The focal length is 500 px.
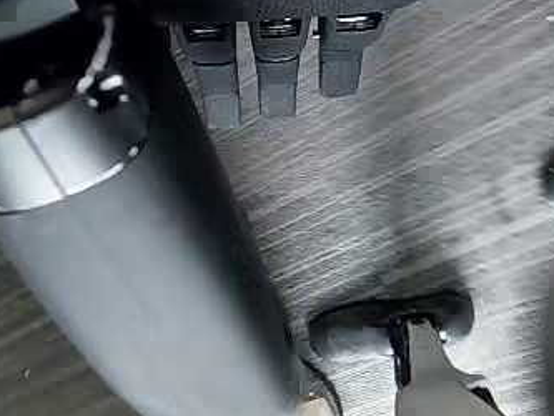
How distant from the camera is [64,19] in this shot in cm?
5.6

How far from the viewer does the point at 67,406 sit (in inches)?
34.31

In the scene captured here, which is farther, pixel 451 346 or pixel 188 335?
pixel 451 346

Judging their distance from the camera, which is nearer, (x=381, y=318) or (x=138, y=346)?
(x=138, y=346)

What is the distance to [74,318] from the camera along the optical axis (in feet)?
0.251

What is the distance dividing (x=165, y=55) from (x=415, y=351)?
1.884 ft

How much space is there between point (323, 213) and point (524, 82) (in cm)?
27.8

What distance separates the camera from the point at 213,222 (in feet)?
0.261

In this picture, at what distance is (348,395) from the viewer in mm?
724

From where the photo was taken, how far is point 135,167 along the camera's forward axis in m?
0.065

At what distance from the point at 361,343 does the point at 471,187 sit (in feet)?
0.788

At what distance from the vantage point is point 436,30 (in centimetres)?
59.3

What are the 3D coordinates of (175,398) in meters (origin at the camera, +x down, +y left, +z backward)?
(0.034, 0.018, -0.092)

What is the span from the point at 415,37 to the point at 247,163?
0.865 ft

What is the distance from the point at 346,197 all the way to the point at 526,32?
274 millimetres

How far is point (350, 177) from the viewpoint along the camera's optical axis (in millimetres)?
661

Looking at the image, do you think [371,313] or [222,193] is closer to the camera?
[222,193]

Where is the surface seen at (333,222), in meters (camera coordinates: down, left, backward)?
(0.017, -0.074, -0.681)

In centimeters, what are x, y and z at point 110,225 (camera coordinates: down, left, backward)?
(0.2, 2.3, -6.8)

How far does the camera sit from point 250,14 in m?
0.081
